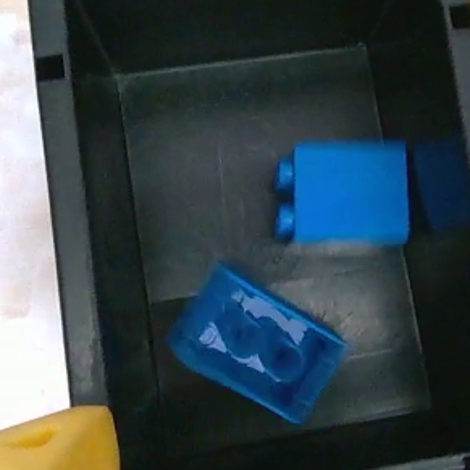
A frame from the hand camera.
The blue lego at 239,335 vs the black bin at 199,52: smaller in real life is the blue lego.
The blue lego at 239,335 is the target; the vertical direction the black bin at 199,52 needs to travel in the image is down.
